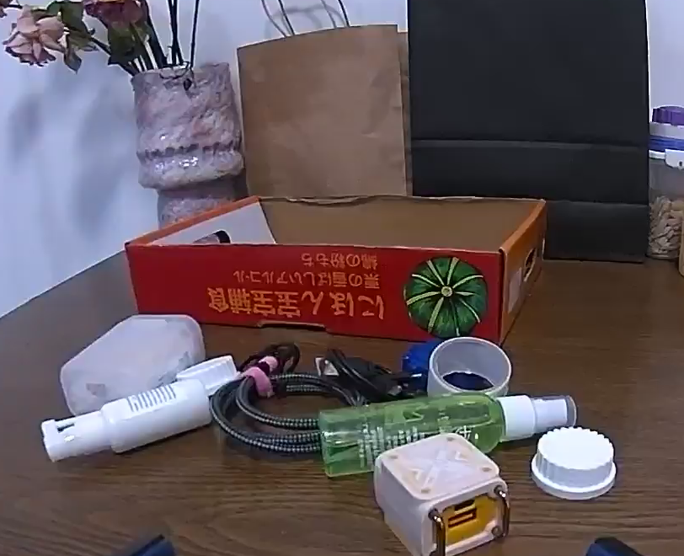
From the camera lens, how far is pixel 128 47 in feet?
2.337

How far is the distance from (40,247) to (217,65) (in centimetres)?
47.7

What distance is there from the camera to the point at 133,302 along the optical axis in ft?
2.013

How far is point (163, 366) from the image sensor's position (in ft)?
1.244

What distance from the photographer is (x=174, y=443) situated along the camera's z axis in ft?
1.103

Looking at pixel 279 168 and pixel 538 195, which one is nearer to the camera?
pixel 538 195

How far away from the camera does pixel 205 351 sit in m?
0.426

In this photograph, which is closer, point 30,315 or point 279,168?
point 30,315

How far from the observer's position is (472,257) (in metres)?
0.413

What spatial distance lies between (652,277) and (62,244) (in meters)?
0.861

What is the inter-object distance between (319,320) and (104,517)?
24.2cm

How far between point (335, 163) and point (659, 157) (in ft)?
1.194

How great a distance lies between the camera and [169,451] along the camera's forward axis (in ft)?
1.079

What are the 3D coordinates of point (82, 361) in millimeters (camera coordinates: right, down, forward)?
(-165, 48, 371)

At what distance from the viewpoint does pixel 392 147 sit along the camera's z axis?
71.7cm

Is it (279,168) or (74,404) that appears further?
(279,168)

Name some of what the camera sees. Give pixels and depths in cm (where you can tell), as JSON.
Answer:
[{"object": "white spray bottle", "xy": [130, 422], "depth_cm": 32.4}, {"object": "green spray bottle", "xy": [424, 430], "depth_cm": 28.3}, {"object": "clear plastic case", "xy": [133, 357]}, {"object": "white cube charger", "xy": [440, 488], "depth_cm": 22.5}, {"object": "grey tape ring", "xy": [470, 365]}, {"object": "red cardboard box", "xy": [313, 292], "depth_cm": 47.2}]

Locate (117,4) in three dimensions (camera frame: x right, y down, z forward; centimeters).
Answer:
(-24.5, -30.8, 61.3)
